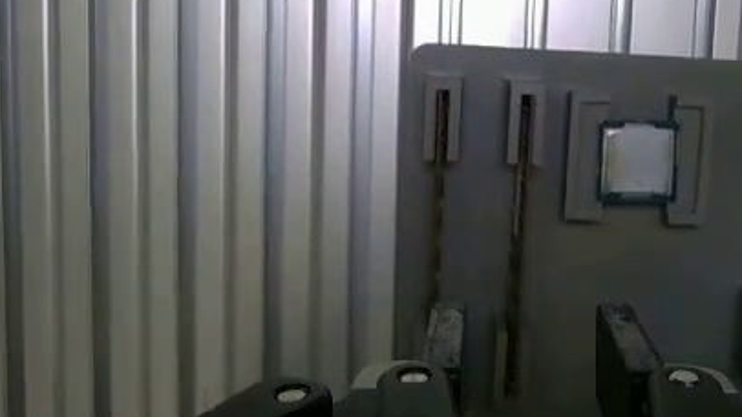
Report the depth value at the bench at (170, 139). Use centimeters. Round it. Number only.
33

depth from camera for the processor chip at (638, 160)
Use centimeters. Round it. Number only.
32

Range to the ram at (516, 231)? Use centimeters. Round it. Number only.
33

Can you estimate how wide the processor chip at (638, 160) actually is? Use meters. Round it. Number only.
0.03

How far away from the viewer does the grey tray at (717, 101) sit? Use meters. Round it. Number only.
0.33

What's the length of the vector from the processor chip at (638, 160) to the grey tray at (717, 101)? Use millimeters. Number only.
47

